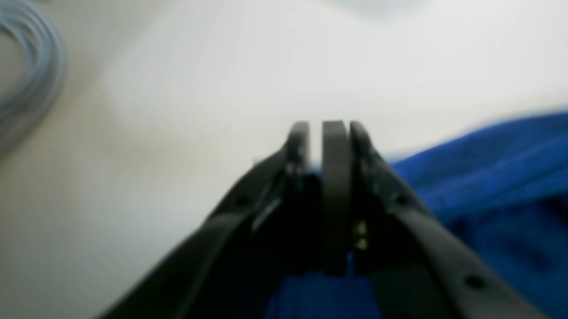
The estimated depth of pixel (181, 224) from the camera is 24.3cm.
The depth of pixel (255, 151) is 24.8cm.
Along the camera's viewing axis, pixel (107, 190) is 25.9cm out.
From the viewpoint of this photo, pixel (259, 129) is 25.2cm away.
Measured from the camera, pixel (271, 59) is 26.6cm away.
In the real scene, pixel (163, 148) and pixel (259, 129) are separated by 6.7cm, point to point.
The camera is separated from pixel (66, 285) by 24.6cm.
